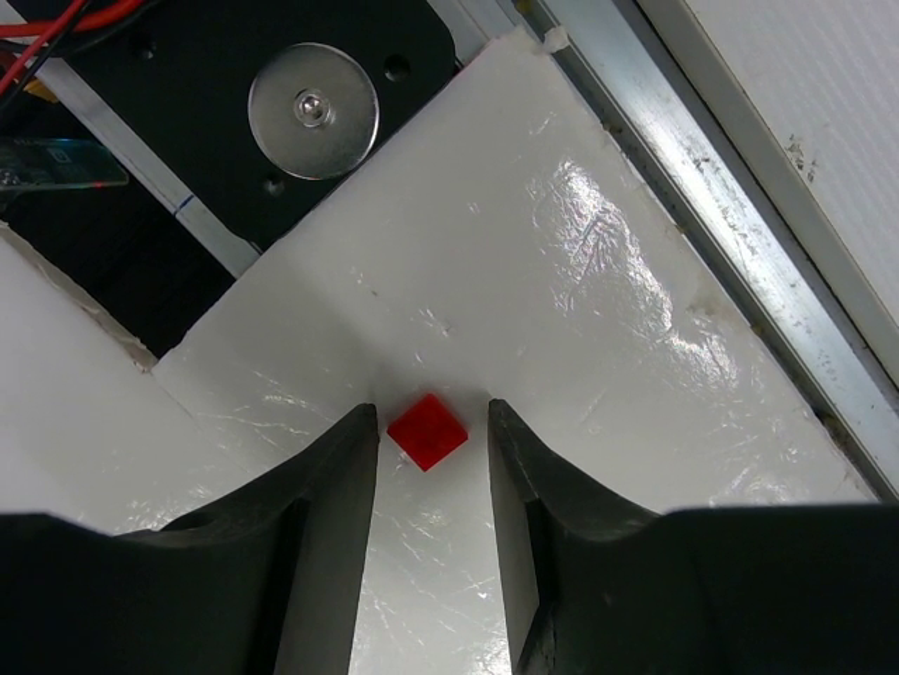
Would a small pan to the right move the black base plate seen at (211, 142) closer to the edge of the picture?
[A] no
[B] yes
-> B
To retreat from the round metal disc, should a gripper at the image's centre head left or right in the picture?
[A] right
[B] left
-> A
